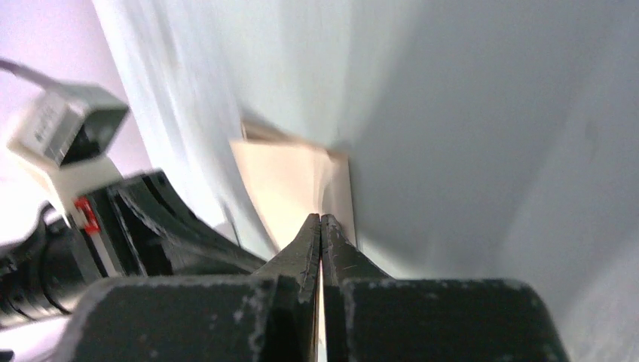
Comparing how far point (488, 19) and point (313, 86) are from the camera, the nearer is point (488, 19).
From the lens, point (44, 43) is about 47 centimetres away.
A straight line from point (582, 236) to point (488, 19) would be 5 centimetres long.
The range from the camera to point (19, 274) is 19 centimetres.
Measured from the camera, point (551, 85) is 6 centimetres away.
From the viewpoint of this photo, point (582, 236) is 7 centimetres away.
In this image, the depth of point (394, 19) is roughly 8 centimetres.
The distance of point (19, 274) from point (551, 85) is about 27 centimetres.
